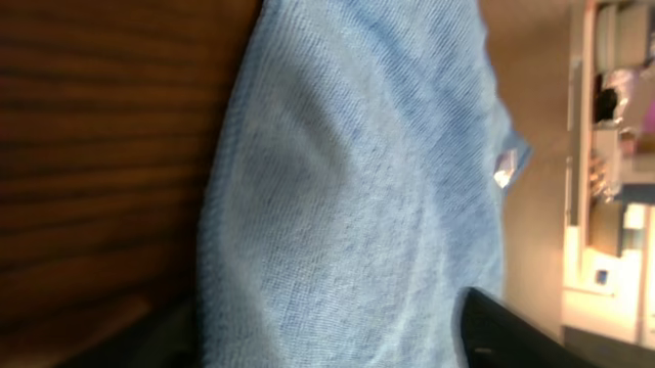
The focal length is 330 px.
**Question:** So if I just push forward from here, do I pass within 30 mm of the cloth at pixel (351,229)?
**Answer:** yes

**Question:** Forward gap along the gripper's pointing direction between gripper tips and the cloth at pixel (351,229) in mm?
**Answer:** 52 mm

